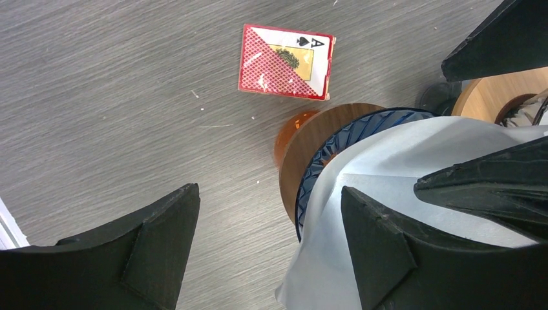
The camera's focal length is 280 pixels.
Work out how long the red playing card pack is. I need it in centimetres. Number only.
9.1
Judging by the image, how wide do you think the red playing card pack is (centimetres)? Number only.
6.4
